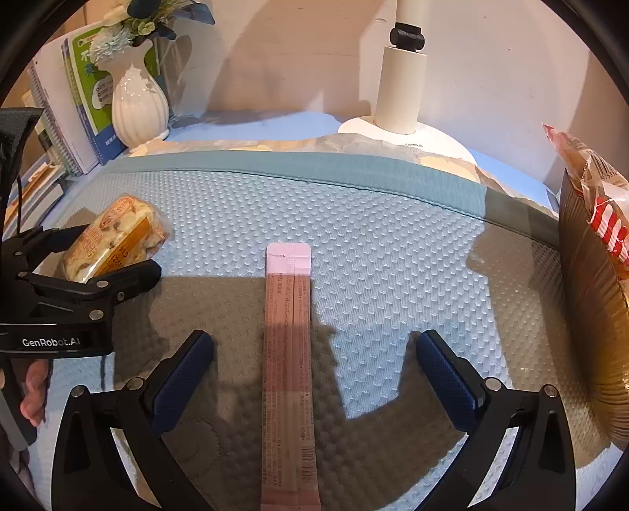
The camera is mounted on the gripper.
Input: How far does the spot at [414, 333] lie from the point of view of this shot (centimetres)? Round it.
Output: approximately 11 cm
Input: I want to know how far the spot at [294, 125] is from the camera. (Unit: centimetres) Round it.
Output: approximately 28 cm
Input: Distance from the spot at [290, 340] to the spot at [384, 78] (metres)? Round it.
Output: approximately 0.26 m
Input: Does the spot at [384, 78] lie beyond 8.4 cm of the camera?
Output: yes
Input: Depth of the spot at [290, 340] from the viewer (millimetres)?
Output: approximately 105 mm
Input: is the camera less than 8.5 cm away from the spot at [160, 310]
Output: no
